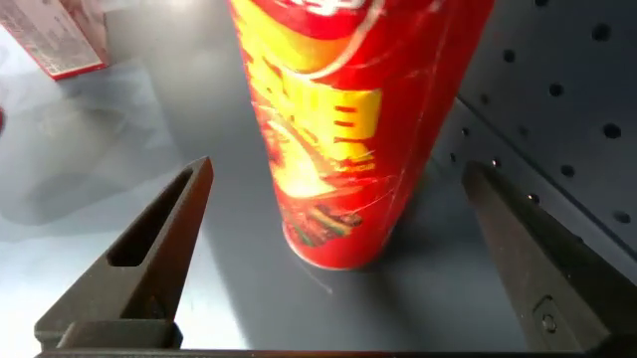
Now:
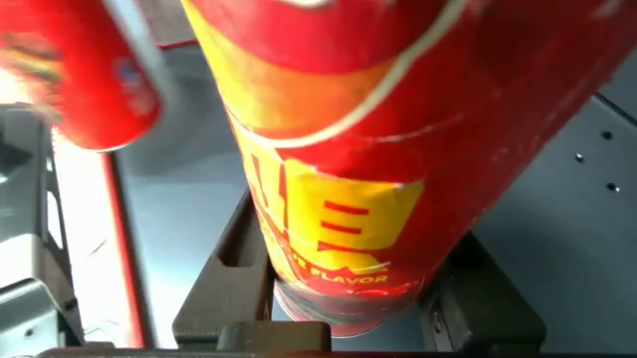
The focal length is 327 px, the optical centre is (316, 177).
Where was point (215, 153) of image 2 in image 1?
[99, 191]
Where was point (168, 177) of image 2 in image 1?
[42, 221]
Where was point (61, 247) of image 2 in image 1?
out of view
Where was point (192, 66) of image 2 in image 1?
[95, 93]
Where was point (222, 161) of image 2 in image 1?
[104, 200]
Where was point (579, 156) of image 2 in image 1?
hidden
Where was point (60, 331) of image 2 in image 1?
out of view
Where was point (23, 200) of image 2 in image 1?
out of view
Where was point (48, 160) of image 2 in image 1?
out of view
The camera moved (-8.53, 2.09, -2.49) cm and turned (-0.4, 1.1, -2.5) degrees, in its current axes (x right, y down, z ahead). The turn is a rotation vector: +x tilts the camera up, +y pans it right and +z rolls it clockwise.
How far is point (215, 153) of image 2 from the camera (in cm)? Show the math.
Same point in image 1: (99, 191)
Lens distortion: small
With the camera's turn undone = (99, 191) rotated by (0.4, -1.1, 2.5) degrees = (90, 179)
Disparity in x = 90 - 215 = -125 px
Pixels from centre = 90 - 316 = -226 px
Depth = (focal length * move right - pixels from centre * move ahead) / disparity = (327 * (-8.53) - (-226) * (-2.49)) / (-125) = (-2789.31 - 562.74) / (-125) = -3352.05 / (-125) = 26.8 cm
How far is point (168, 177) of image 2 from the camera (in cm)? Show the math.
Same point in image 1: (42, 221)
Lens distortion: small
With the camera's turn undone = (42, 221) rotated by (0.4, -1.1, 2.5) degrees = (30, 207)
Disparity in x = 30 - 168 = -138 px
Pixels from centre = 30 - 316 = -286 px
Depth = (focal length * move right - pixels from centre * move ahead) / disparity = (327 * (-8.53) - (-286) * (-2.49)) / (-138) = (-2789.31 - 712.14) / (-138) = -3501.45 / (-138) = 25.4 cm
